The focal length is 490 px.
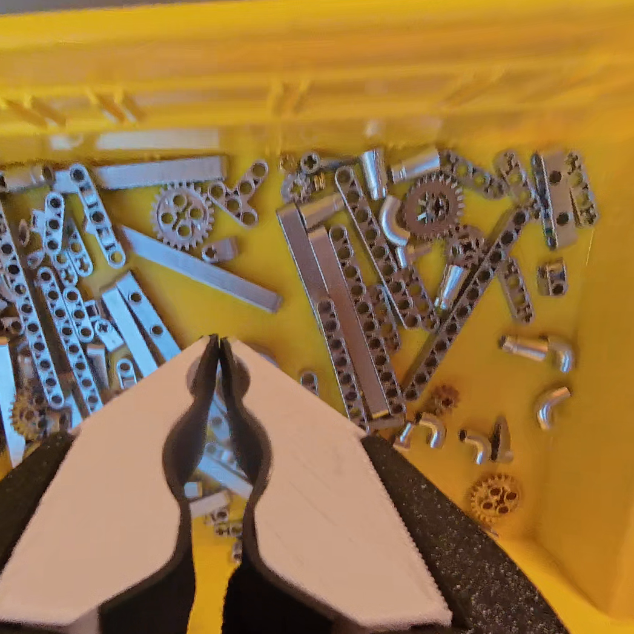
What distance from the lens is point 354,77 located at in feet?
0.439

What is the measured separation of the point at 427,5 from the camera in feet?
0.361

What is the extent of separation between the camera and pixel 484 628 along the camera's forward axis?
0.063 m

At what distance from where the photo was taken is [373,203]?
0.214 meters

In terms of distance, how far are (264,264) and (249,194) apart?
2.8 centimetres

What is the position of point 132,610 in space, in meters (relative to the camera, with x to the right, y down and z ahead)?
(-0.025, 0.040, 0.057)

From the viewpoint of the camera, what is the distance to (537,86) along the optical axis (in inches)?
6.08

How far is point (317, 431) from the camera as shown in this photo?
98 millimetres

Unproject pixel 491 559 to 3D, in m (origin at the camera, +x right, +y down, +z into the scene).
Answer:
(0.025, 0.037, 0.074)

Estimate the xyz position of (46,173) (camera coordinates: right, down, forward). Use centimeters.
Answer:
(-10.6, -5.5, 18.3)

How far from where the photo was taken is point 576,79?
153 millimetres

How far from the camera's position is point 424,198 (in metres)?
0.215

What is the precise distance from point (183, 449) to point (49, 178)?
143 millimetres

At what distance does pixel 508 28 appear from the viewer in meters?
0.119
